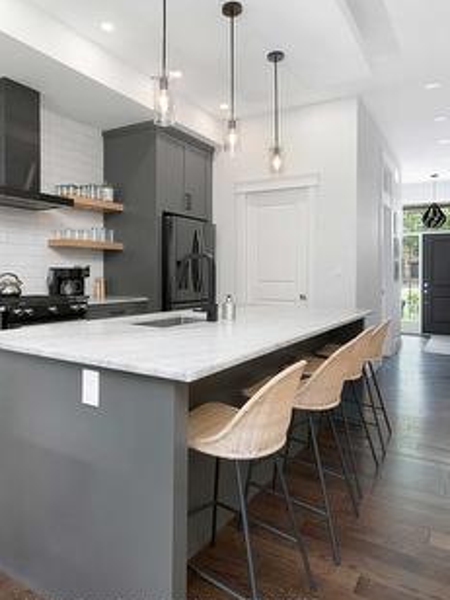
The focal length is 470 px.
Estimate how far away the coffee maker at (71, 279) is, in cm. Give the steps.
Endpoints: (47, 276), (89, 276)
Actual span ≈ 39.2 cm
Apparent span = 89 - 47 = 42 px
Depth = focal length · actual span / apparent span = 470 · 39.2 / 42 = 438.7 cm
